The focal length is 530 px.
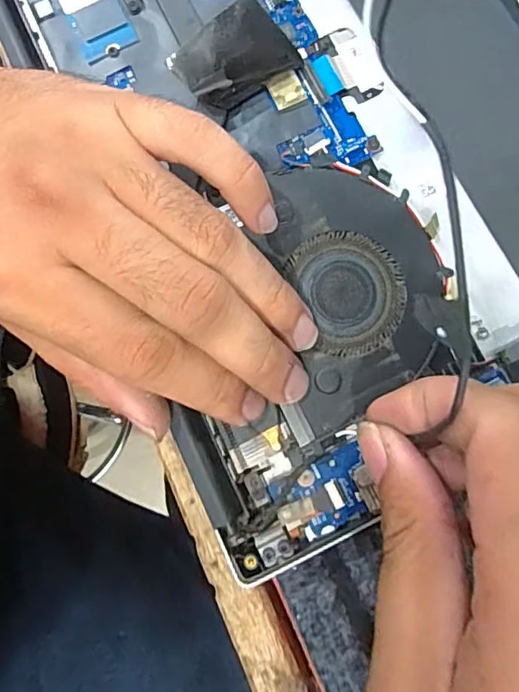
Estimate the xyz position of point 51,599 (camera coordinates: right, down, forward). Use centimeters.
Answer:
(-14.4, 16.0, 41.1)

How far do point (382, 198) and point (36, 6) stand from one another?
0.510 ft

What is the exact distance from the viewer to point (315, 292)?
7.32 inches

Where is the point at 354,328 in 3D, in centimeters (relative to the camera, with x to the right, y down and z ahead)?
(3.2, -1.1, 18.6)

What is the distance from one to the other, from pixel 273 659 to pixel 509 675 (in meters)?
0.123

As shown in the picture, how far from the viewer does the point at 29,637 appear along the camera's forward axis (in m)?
0.404

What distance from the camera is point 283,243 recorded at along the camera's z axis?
185 millimetres

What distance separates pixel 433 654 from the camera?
0.126m

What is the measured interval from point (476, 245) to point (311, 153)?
0.223 feet

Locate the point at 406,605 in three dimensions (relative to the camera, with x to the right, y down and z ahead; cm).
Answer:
(3.3, 5.3, 13.4)

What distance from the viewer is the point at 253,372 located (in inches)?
6.38

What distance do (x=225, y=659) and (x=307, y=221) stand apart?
36.7 cm

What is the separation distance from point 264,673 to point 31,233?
0.544ft

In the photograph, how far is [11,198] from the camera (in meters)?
0.132

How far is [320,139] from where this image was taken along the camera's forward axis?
0.184m

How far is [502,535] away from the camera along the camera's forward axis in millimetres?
111

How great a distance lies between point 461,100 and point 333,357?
0.107 meters

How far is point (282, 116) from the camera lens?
0.185 meters

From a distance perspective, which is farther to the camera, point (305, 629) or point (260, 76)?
point (305, 629)
